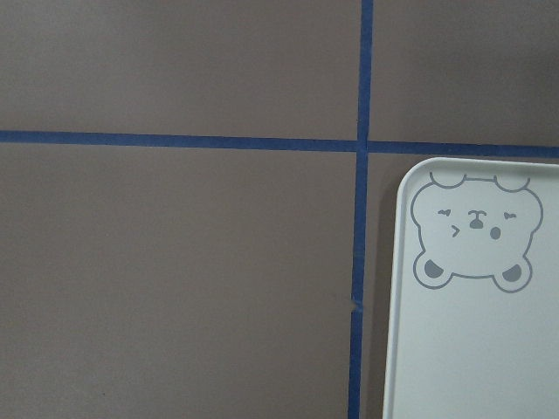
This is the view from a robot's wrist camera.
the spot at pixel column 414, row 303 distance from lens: 13.6 inches
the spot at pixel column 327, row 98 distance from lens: 13.4 inches
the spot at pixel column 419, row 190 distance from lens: 13.5 inches
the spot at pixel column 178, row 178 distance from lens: 13.5 inches
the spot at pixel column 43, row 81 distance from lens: 13.4 inches
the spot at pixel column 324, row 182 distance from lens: 13.5 inches
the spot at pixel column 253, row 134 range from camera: 13.5 inches
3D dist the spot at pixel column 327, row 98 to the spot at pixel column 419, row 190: 4.3 inches
